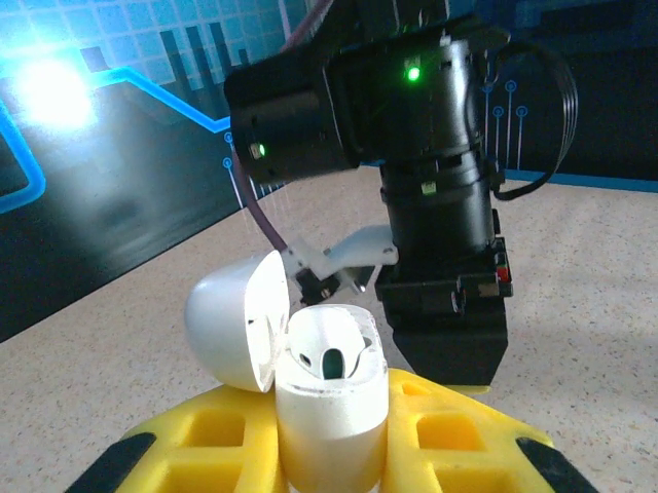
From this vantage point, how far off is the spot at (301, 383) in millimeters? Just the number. 64
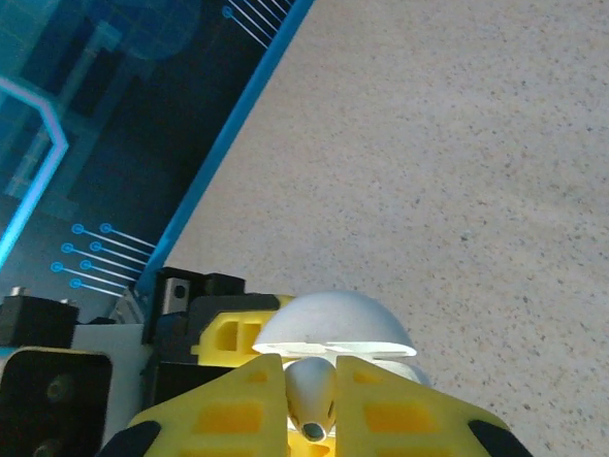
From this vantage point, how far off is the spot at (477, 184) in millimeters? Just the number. 359
